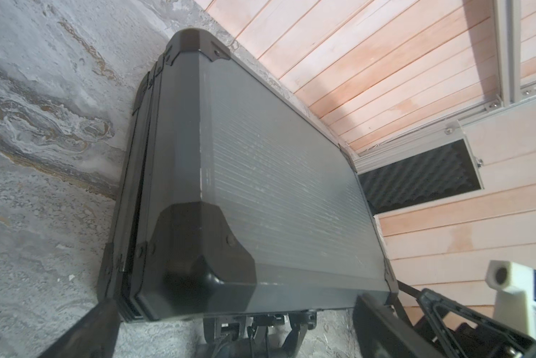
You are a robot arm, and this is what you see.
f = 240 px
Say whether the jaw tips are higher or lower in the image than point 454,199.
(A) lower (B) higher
(A) lower
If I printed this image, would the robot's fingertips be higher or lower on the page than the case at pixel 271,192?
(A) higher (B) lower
(B) lower
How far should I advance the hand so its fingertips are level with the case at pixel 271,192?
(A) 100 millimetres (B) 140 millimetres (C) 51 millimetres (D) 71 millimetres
(A) 100 millimetres
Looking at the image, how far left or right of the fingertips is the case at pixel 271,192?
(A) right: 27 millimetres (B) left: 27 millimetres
(A) right: 27 millimetres
